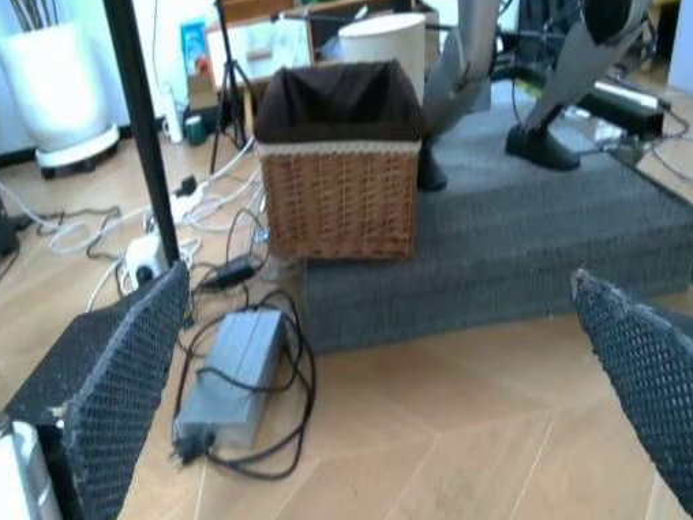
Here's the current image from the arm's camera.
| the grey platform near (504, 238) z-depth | 35.8 in |
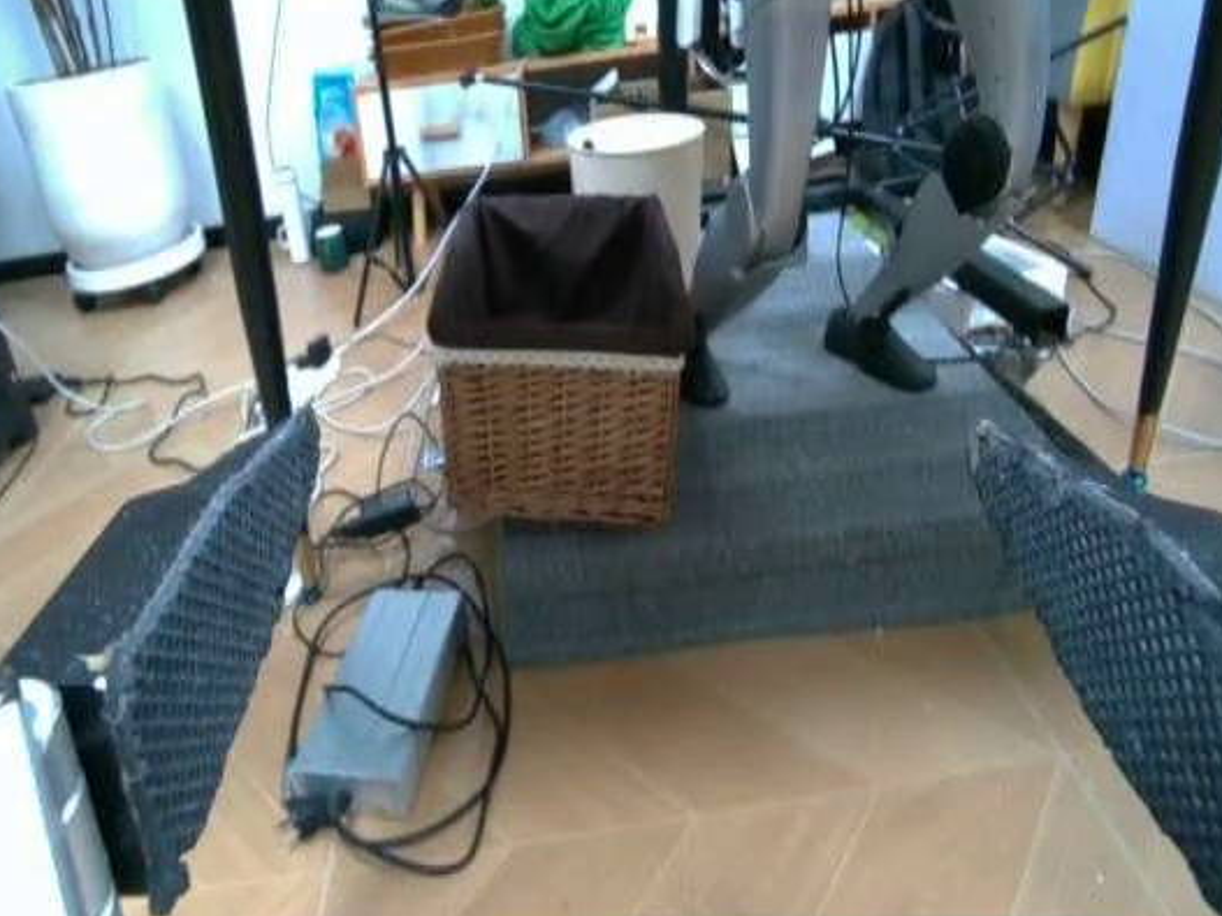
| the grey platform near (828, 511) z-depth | 38.6 in |
